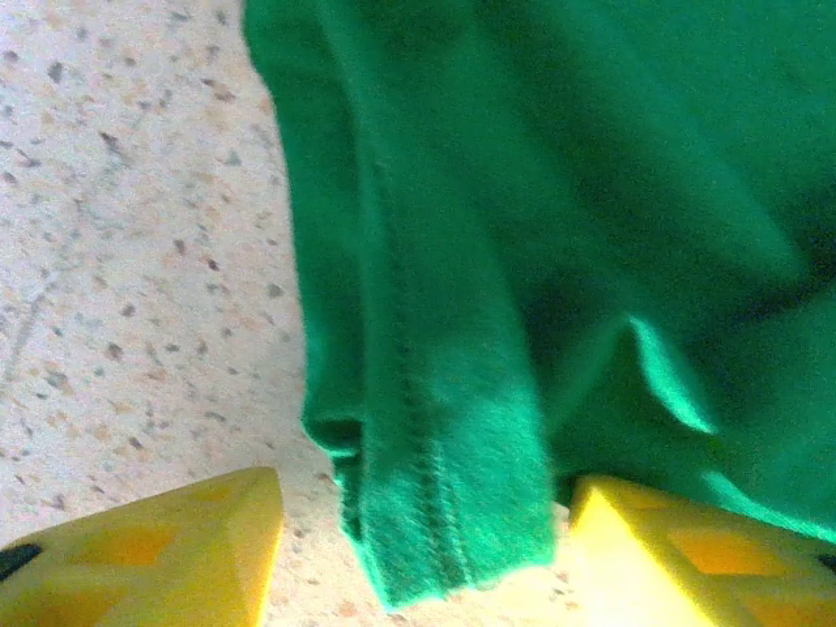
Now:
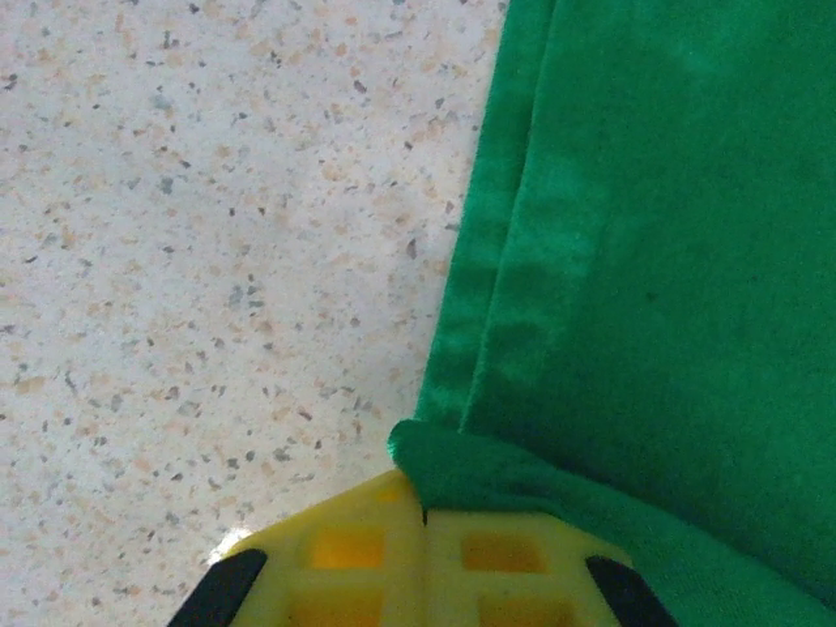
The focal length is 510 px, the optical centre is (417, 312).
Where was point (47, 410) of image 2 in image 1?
out of view
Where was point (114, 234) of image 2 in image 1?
out of view
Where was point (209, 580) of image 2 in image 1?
on the gripper
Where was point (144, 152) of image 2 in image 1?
out of view
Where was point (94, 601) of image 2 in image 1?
out of view
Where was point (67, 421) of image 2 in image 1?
out of view
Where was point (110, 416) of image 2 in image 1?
out of view
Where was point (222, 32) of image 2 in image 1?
out of view
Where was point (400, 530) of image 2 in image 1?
on the gripper
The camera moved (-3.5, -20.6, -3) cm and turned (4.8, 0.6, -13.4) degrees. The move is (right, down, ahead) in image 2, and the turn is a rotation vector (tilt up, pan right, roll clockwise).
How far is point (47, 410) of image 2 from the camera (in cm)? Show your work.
Match in image 1: out of view, so can't triangulate
Depth by eye ≈ 12.5 cm
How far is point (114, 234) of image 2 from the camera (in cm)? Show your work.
Match in image 1: out of view, so can't triangulate
Depth by eye ≈ 12.0 cm
